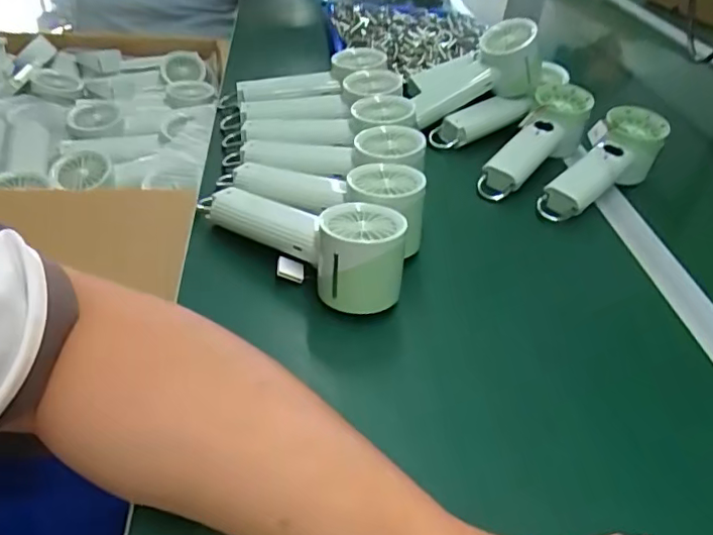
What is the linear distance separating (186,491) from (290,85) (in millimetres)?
483

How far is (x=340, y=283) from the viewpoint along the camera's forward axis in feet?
1.29

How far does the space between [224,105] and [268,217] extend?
243 mm

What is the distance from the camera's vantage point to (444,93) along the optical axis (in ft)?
2.13

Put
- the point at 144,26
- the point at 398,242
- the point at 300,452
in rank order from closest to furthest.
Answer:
1. the point at 300,452
2. the point at 398,242
3. the point at 144,26

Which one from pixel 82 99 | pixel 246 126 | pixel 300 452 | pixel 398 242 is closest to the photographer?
pixel 300 452

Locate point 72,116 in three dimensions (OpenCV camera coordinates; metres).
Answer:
(-0.345, -0.183, 0.682)

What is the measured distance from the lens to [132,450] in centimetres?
26.5

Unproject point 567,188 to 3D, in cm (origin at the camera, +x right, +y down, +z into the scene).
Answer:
(20.5, -7.7, 55.3)

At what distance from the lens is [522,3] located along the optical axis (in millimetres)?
774

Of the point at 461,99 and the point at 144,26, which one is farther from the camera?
the point at 144,26

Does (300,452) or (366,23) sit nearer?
(300,452)

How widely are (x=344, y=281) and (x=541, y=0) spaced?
1.966ft

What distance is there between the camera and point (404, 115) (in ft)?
1.74

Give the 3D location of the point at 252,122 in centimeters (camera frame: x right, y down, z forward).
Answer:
(-10.5, -14.7, 57.2)

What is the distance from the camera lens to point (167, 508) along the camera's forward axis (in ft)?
0.93

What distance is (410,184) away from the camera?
0.45 meters

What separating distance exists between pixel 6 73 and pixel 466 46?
617 mm

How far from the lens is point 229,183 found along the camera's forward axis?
500 millimetres

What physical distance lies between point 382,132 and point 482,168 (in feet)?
0.40

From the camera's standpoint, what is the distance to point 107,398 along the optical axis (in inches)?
10.64

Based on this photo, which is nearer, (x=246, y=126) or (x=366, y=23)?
(x=246, y=126)

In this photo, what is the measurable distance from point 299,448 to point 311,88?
461 mm
